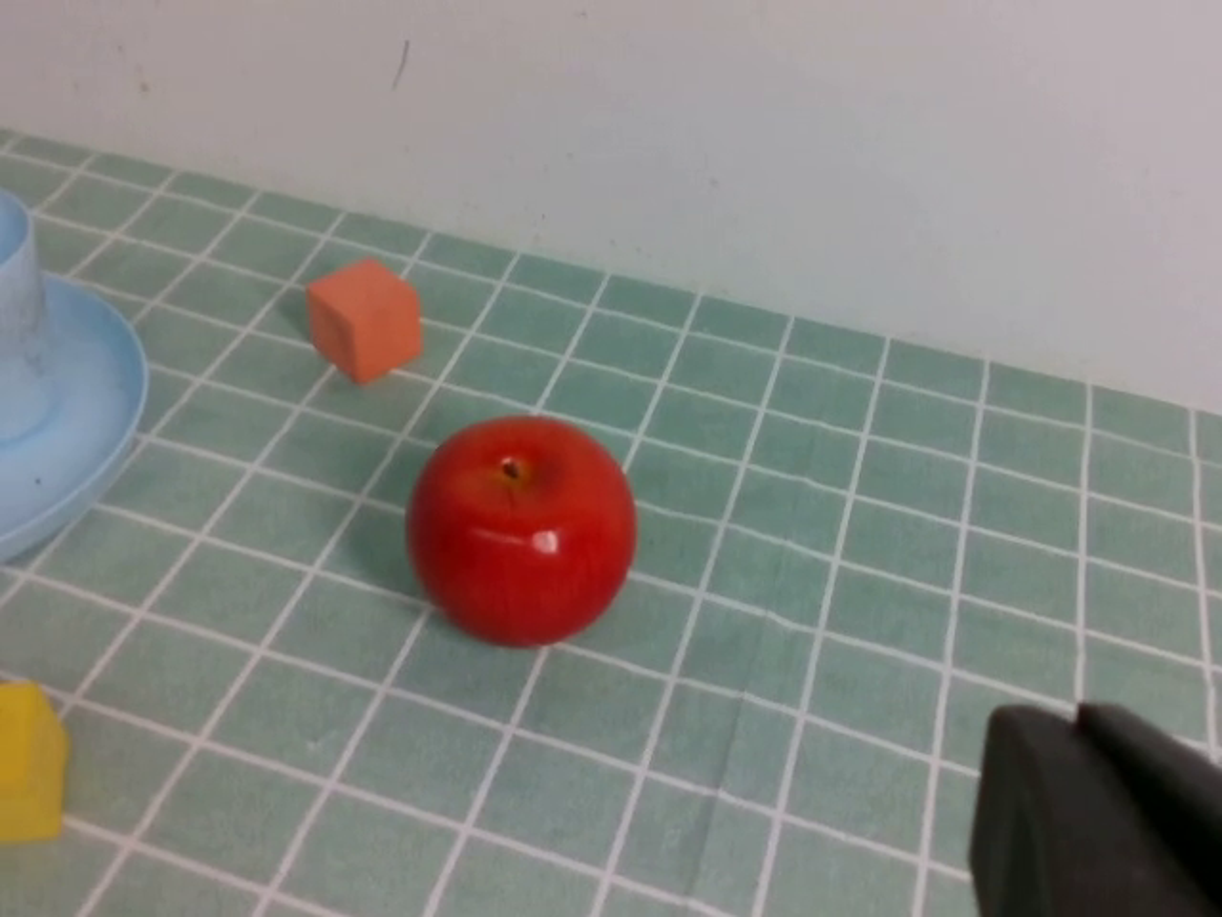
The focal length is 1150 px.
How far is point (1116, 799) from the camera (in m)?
0.093
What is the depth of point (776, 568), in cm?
45.8
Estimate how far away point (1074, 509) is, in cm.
50.0
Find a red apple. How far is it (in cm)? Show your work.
Pixel: (520, 530)
Opposite edges: (407, 532), (636, 532)
Apparent span = 636 - 407 = 229 px
Actual span ≈ 7.9 cm
Distance from the camera = focal length × actual span / apparent span = 1150 × 7.9 / 229 = 39.7 cm
